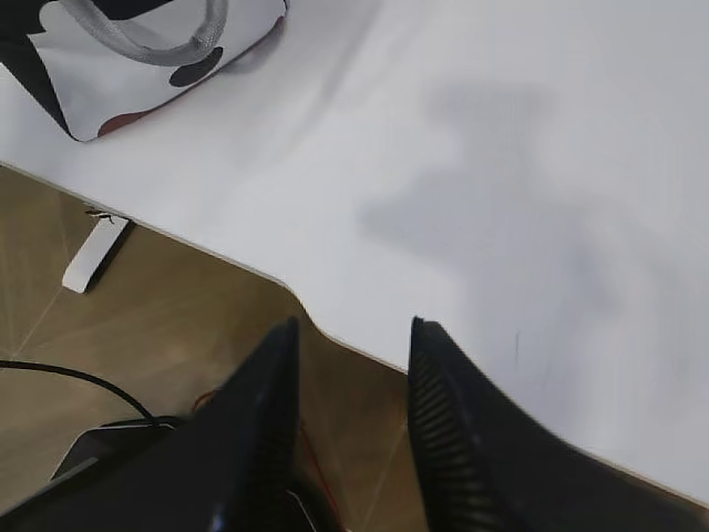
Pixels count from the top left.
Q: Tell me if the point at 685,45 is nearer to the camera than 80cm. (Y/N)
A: Y
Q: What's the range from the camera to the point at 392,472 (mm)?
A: 1105mm
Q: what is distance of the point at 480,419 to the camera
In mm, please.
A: 80mm
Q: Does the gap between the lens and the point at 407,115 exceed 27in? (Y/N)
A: N
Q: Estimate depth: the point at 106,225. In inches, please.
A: 52.6in
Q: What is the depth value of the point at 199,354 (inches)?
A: 48.7in
